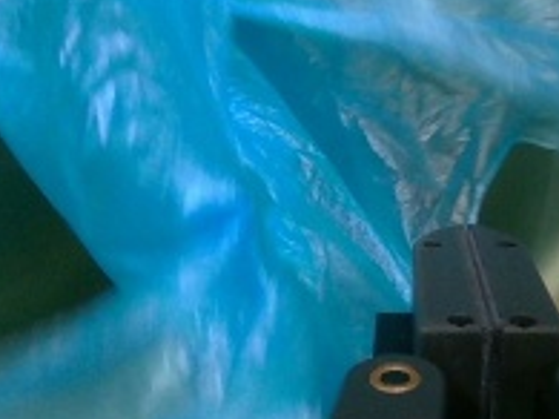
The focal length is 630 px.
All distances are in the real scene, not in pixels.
pixel 503,357 to pixel 554,417 dist - 0.4 inches.
depth reading for pixel 382,377 - 2.8 inches.
Euclidean pixel 382,377–pixel 514,365 - 0.7 inches.
pixel 503,357 distance from lens - 2.9 inches.
pixel 425,406 to pixel 534,363 straight line - 0.7 inches.
pixel 425,406 range from camera - 2.6 inches.
